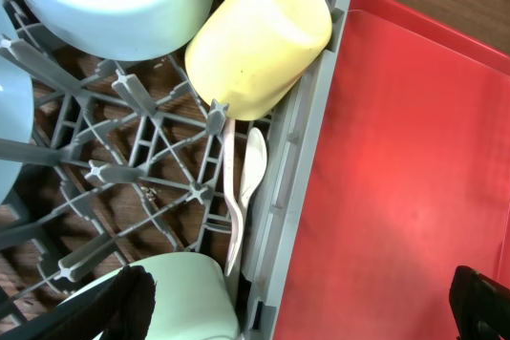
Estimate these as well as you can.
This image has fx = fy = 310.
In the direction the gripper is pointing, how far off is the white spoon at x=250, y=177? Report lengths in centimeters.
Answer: Looks like 14.9cm.
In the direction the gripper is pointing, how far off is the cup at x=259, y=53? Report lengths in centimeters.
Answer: Looks like 11.9cm.
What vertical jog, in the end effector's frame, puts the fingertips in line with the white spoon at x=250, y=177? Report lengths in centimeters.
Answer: Shift 3.9cm down.
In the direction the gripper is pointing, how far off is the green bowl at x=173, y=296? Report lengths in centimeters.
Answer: Looks like 4.6cm.
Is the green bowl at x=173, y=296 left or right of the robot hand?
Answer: The answer is left.
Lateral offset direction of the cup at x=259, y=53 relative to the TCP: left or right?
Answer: Left for the cup at x=259, y=53.
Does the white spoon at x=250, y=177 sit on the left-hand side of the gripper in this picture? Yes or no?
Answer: Yes.
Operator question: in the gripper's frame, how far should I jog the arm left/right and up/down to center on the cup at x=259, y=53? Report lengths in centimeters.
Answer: It's 2.4cm left and 5.6cm up.
